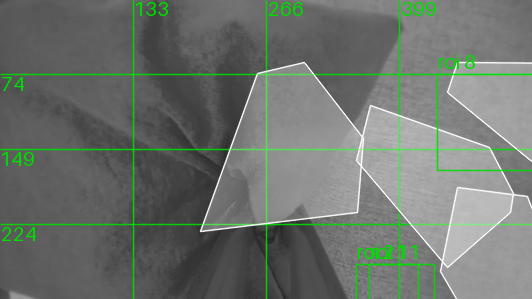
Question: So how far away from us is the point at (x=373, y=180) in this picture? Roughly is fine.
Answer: 89 millimeters.

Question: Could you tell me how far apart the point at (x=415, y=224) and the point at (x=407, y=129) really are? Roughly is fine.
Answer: 42 millimeters.

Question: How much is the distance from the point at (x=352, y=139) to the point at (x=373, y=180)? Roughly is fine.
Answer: 20 millimeters.

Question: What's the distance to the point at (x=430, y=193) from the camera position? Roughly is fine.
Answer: 86 millimeters.

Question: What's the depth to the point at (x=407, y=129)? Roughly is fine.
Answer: 87 millimeters.

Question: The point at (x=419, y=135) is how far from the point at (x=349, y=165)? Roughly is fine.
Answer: 32 millimeters.

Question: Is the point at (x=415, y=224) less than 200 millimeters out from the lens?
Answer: Yep.

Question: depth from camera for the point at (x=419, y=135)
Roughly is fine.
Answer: 86 millimeters.

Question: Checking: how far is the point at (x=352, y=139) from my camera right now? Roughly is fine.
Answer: 89 millimeters.

